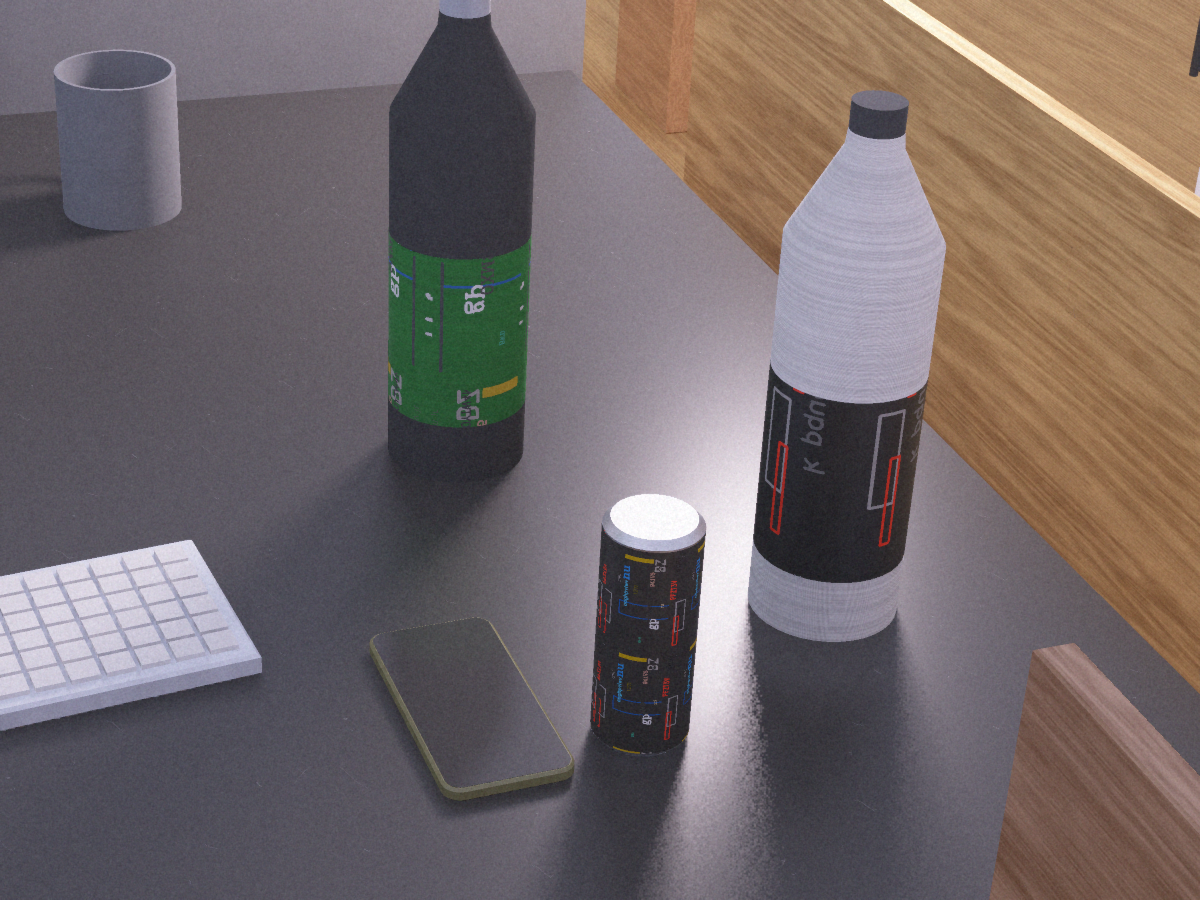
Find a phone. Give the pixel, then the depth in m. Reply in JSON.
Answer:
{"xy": [470, 709], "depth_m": 1.191}

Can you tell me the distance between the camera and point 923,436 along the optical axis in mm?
1500

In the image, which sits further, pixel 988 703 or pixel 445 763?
pixel 988 703

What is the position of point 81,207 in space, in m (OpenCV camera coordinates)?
(-0.400, -0.187, 1.724)

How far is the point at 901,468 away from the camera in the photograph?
123.8cm

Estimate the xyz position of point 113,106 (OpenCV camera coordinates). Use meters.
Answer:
(-0.365, -0.258, 1.677)

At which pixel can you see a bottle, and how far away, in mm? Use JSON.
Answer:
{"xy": [459, 254], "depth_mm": 1338}

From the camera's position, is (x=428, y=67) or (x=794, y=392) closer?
(x=794, y=392)

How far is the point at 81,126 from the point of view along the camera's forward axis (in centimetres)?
168.9

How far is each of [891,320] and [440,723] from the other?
32.0 cm

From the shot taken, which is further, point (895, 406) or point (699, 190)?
point (699, 190)

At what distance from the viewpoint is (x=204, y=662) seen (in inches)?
47.50

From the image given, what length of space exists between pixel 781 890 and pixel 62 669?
403 millimetres

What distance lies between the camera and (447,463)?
4.622 ft

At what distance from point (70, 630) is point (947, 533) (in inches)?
21.10

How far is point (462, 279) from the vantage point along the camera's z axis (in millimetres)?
1346

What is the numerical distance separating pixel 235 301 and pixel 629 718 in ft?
1.966

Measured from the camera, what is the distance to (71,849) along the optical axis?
1088mm

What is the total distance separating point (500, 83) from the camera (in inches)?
51.59
